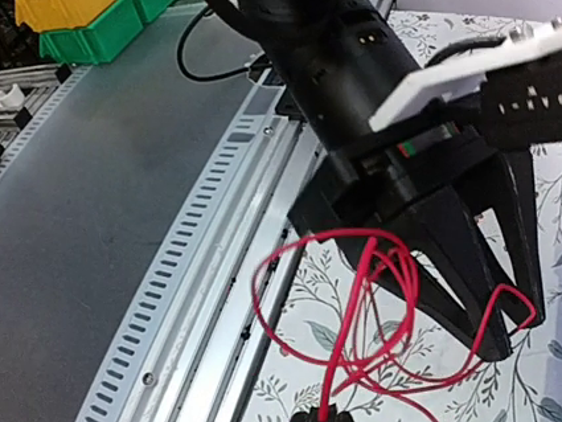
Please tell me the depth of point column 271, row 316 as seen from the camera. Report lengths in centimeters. about 34.5 cm
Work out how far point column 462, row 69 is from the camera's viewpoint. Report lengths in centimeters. about 12.0 cm
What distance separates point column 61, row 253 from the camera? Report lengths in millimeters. about 440 mm
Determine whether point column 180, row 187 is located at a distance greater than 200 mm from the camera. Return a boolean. true
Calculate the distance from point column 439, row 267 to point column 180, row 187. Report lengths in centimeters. about 34.2 cm
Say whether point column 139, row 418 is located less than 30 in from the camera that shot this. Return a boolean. true
